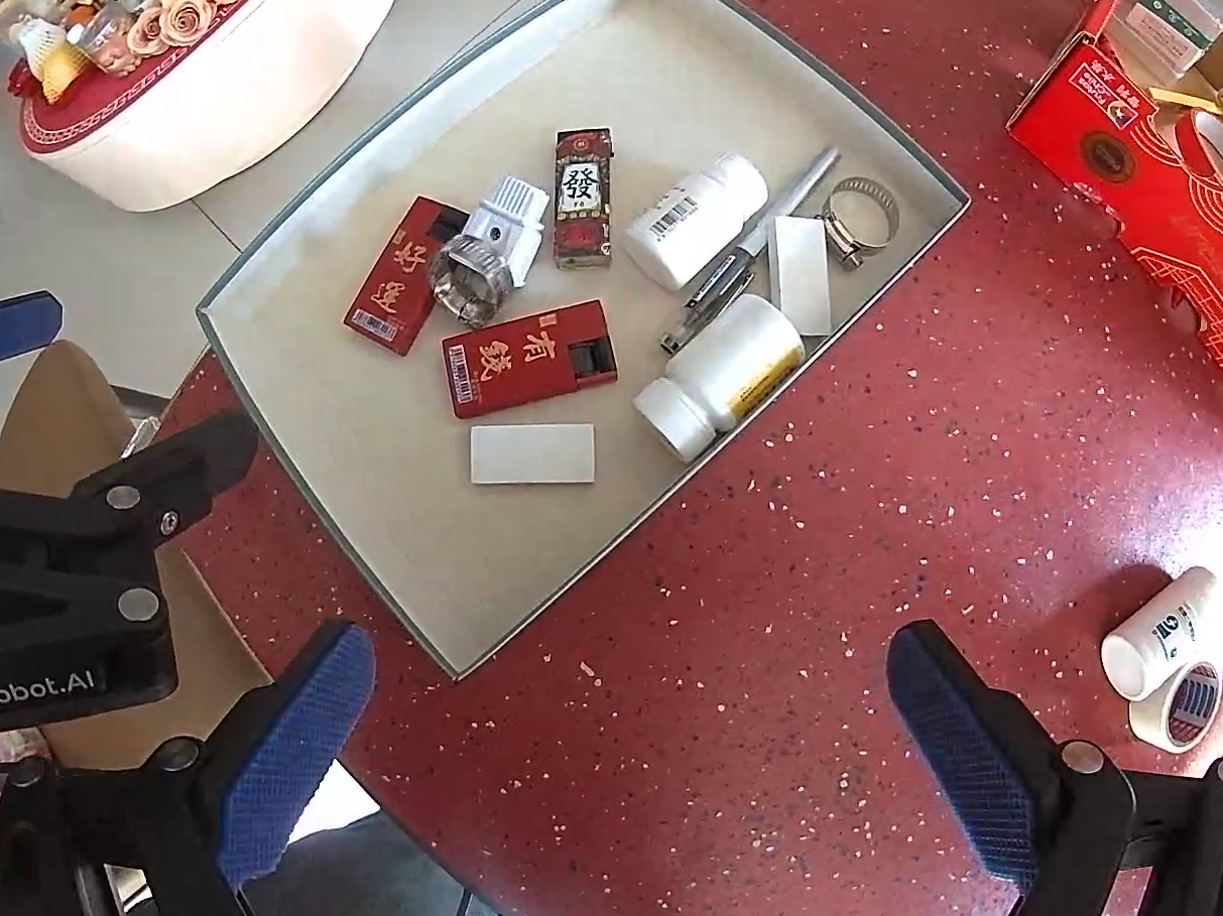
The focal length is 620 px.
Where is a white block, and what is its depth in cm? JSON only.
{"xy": [507, 452], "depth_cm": 25.3}
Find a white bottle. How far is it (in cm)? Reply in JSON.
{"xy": [748, 349], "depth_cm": 22.3}
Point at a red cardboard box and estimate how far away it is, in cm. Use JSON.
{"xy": [1084, 121], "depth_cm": 21.2}
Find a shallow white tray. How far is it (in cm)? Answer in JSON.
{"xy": [647, 52], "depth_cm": 27.5}
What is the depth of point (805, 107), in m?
0.261
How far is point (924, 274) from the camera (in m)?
0.260
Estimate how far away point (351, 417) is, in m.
0.265
